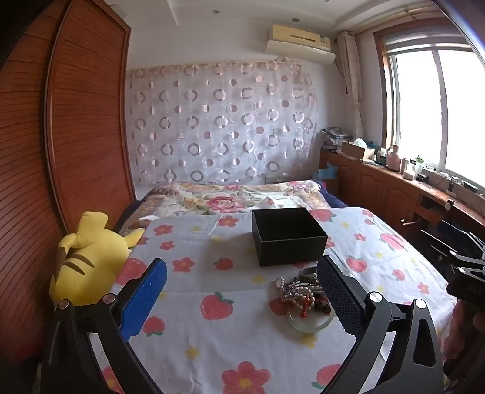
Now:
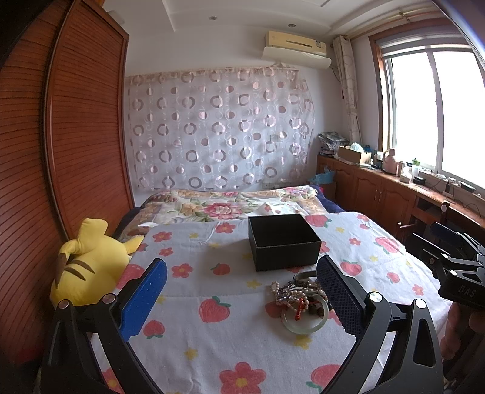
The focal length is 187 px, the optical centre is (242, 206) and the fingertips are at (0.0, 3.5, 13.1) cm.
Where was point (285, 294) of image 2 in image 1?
[290, 290]
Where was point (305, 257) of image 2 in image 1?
[311, 252]
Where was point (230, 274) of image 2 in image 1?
[233, 269]
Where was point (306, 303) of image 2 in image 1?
[312, 300]
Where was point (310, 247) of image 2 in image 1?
[315, 241]
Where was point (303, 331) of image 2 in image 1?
[309, 329]
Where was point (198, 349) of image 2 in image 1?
[200, 348]
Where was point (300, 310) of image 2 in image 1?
[306, 307]
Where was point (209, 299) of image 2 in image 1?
[211, 295]
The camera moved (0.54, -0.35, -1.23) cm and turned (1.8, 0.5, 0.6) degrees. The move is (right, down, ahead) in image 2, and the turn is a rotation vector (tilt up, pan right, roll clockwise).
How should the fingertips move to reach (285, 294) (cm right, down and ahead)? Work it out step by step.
In image 1: (290, 290)
Lens distortion: too large to triangulate
Depth by eye ≈ 26.2 cm
Right of the camera ≈ 6.7 cm
Down from the camera ≈ 13.7 cm
From the fingertips = (right, down, depth) - fingertips = (6.7, 13.7, 26.2) - (0.0, 3.5, 13.1) = (6.7, 10.2, 13.1) cm
Between the fingers? no
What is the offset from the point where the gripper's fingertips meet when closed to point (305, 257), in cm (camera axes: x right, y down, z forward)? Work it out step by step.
In image 1: (311, 252)
Lens distortion: small
With the camera's turn undone = (311, 252) rotated by (-1.8, -0.5, -0.6) degrees = (310, 257)
Shift in x = 310 - 305 = 5 px, too small to triangulate
Depth by eye ≈ 33.4 cm
Right of the camera ≈ 12.1 cm
Down from the camera ≈ 9.9 cm
From the fingertips = (right, down, depth) - fingertips = (12.1, 9.9, 33.4) - (0.0, 3.5, 13.1) = (12.1, 6.4, 20.3) cm
Between the fingers? no
